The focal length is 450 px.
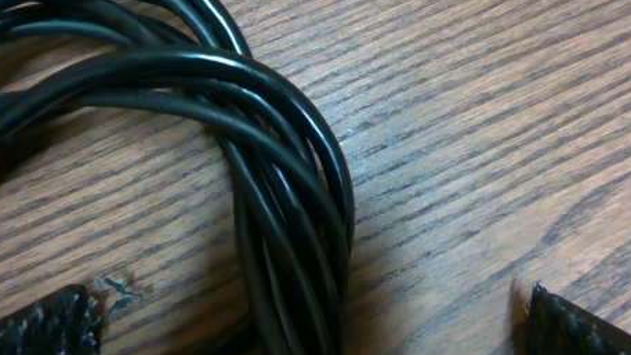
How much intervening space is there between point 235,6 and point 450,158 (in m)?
0.07

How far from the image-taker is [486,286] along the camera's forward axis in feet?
0.34

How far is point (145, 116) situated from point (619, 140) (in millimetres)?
115

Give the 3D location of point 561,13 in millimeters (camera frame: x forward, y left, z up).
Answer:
(113, -64, 43)

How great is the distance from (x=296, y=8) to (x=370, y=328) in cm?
7.9

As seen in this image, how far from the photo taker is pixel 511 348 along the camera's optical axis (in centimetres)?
10.2

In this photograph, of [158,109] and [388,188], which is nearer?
[158,109]

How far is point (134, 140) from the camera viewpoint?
4.19 inches

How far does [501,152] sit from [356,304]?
5.0cm

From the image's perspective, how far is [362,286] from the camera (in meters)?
0.10

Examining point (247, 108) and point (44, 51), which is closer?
point (247, 108)

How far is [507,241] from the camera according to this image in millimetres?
105

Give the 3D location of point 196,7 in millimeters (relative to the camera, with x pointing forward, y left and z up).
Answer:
(92, 25, 35)

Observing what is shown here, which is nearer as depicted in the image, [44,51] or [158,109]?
[158,109]

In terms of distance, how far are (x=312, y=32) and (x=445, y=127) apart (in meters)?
0.04

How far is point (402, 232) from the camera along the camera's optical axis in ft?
0.34

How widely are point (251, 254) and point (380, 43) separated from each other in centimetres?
6.1

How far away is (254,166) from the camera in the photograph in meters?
0.09

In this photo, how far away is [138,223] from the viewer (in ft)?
0.34

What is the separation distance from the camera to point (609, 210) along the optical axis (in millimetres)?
106

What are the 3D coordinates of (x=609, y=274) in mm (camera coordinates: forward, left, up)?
(104, -68, -22)
